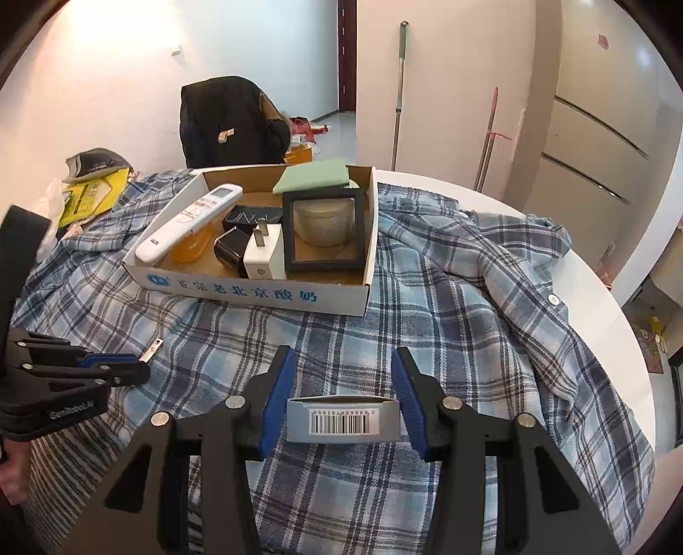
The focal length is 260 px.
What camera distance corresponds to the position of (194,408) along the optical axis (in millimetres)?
148

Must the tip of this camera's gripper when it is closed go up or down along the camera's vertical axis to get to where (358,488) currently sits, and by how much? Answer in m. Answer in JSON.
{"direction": "down", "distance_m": 0.082}

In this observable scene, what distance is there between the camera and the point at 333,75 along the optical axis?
3.026 meters

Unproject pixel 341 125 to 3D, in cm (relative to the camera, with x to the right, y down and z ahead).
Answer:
(1.9, -212.5, 304.1)

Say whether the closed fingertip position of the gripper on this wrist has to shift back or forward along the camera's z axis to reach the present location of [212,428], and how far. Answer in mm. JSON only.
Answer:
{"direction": "back", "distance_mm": 68}

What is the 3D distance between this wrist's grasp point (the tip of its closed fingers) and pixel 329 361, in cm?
5.3

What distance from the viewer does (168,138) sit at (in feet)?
4.495

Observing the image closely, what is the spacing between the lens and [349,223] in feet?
0.753

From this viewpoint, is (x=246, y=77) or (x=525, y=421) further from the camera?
(x=246, y=77)

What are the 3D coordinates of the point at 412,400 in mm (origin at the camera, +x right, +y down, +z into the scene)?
(25, 39, 81)

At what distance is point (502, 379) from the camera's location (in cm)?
15.0

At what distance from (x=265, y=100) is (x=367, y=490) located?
151.4 cm

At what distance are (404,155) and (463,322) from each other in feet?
4.705

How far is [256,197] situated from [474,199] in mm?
309

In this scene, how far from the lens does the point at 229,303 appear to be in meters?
0.211

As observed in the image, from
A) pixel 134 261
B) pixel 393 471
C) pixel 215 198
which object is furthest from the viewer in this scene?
pixel 215 198

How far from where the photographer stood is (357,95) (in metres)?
1.212

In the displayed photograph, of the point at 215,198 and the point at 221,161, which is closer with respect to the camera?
the point at 215,198

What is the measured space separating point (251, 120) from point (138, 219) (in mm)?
1118

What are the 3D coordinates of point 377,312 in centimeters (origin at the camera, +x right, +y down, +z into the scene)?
(2.9, 2.2, 20.7)

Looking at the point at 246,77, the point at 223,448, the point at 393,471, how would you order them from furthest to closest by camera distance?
the point at 246,77, the point at 393,471, the point at 223,448

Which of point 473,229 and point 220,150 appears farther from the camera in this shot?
point 220,150

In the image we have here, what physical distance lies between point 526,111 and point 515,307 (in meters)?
1.371

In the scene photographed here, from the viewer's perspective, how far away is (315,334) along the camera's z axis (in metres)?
0.194

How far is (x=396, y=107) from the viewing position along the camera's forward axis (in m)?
1.172

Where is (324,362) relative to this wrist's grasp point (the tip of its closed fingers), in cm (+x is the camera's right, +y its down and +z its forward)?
(-1.2, 1.7, 4.9)

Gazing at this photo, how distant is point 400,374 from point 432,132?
1478mm
